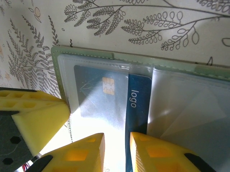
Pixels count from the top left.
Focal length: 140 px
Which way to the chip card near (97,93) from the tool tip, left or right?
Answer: left
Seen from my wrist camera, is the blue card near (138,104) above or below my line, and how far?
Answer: up: 2.7 centimeters
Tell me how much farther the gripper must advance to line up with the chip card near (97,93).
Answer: around 2.0 centimeters
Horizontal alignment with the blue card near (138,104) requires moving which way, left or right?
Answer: right
